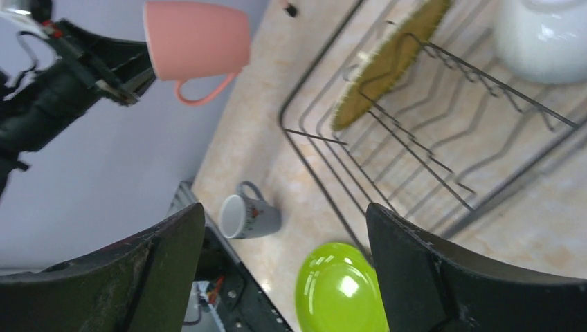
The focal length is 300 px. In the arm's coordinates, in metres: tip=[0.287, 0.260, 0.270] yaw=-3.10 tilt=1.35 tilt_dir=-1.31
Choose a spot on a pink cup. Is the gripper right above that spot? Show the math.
Pink cup: at (199, 38)
Going straight down, the gripper lands at: (453, 252)
Error right in the picture ≈ -0.127 m
Error up in the picture ≈ 0.202 m
Picture right, in the arm's axes = (cos(yaw), sin(yaw)) = (cos(-3.10), sin(-3.10)) = (-0.999, -0.042)
Picture up, in the arm's axes = (-sin(yaw), cos(yaw)) = (0.042, -0.999)
Move = error right × picture right + error up × picture up = -0.127 × (-0.999, -0.042) + 0.202 × (0.042, -0.999) = (0.135, -0.196) m
Target = tip + move = (0.287, 0.260) + (0.135, -0.196) = (0.422, 0.064) m
Distance to move = √(0.135² + (-0.196)²) = 0.238 m
Lined up (within 0.02 m)? 0.238 ≥ 0.02, so no
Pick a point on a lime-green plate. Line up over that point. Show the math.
Lime-green plate: at (339, 304)
Going straight down, the gripper lands at: (453, 252)
Error right in the picture ≈ -0.155 m
Error up in the picture ≈ -0.055 m
Picture right, in the arm's axes = (cos(yaw), sin(yaw)) = (cos(-3.10), sin(-3.10)) = (-0.999, -0.042)
Picture up, in the arm's axes = (-sin(yaw), cos(yaw)) = (0.042, -0.999)
Move = error right × picture right + error up × picture up = -0.155 × (-0.999, -0.042) + (-0.055) × (0.042, -0.999) = (0.153, 0.061) m
Target = tip + move = (0.287, 0.260) + (0.153, 0.061) = (0.440, 0.321) m
Distance to move = √(0.153² + 0.061²) = 0.165 m
Lined up before moving (within 0.02 m)? 0.165 ≥ 0.02, so no
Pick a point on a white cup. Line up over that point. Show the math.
White cup: at (249, 219)
Going straight down, the gripper lands at: (453, 252)
Error right in the picture ≈ -0.260 m
Error up in the picture ≈ 0.065 m
Picture right, in the arm's axes = (cos(yaw), sin(yaw)) = (cos(-3.10), sin(-3.10)) = (-0.999, -0.042)
Picture up, in the arm's axes = (-sin(yaw), cos(yaw)) = (0.042, -0.999)
Move = error right × picture right + error up × picture up = -0.260 × (-0.999, -0.042) + 0.065 × (0.042, -0.999) = (0.262, -0.054) m
Target = tip + move = (0.287, 0.260) + (0.262, -0.054) = (0.549, 0.206) m
Distance to move = √(0.262² + (-0.054)²) = 0.268 m
Lined up before moving (within 0.02 m)? 0.268 ≥ 0.02, so no
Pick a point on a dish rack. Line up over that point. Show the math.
Dish rack: at (465, 134)
Going straight down, the gripper lands at: (453, 252)
Error right in the picture ≈ 0.039 m
Error up in the picture ≈ 0.125 m
Picture right, in the arm's axes = (cos(yaw), sin(yaw)) = (cos(-3.10), sin(-3.10)) = (-0.999, -0.042)
Picture up, in the arm's axes = (-sin(yaw), cos(yaw)) = (0.042, -0.999)
Move = error right × picture right + error up × picture up = 0.039 × (-0.999, -0.042) + 0.125 × (0.042, -0.999) = (-0.034, -0.127) m
Target = tip + move = (0.287, 0.260) + (-0.034, -0.127) = (0.253, 0.133) m
Distance to move = √((-0.034)² + (-0.127)²) = 0.131 m
Lined up before moving (within 0.02 m)? 0.131 ≥ 0.02, so no
